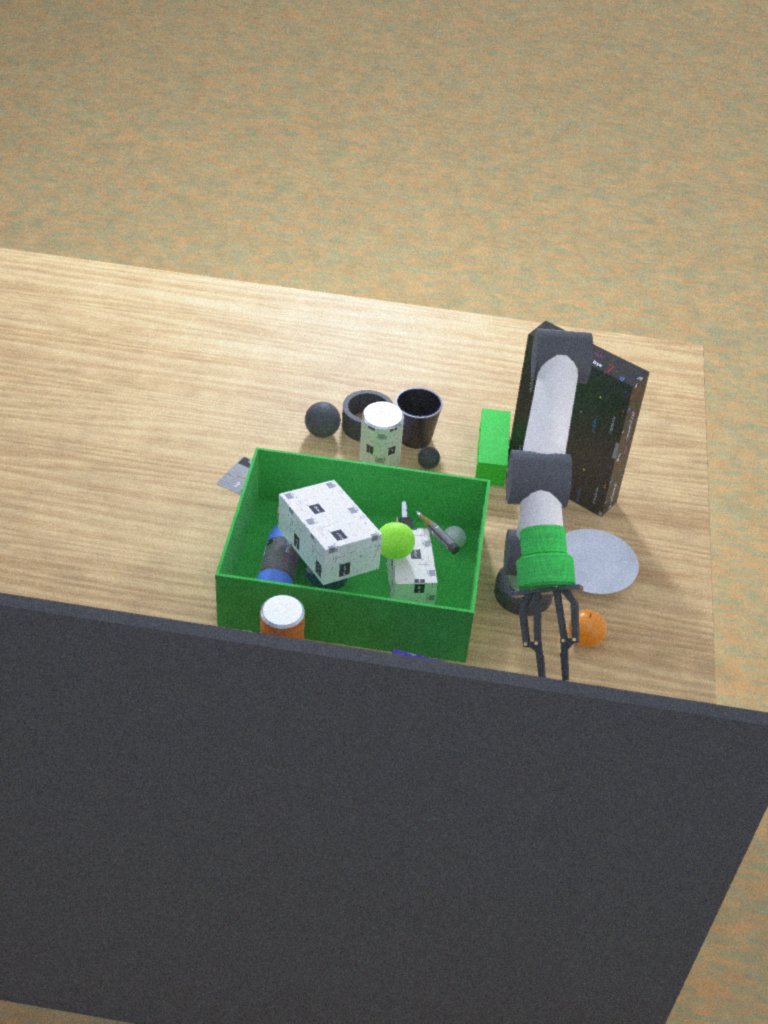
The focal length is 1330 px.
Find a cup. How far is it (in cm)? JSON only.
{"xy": [418, 415], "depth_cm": 247.0}
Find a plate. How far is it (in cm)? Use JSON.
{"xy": [601, 561], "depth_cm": 226.3}
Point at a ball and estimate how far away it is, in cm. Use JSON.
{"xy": [428, 457], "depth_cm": 237.9}
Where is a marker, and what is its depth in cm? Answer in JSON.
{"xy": [440, 534], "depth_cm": 216.1}
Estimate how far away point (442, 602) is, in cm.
217.6
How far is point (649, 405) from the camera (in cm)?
257.8
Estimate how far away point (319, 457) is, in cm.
223.6
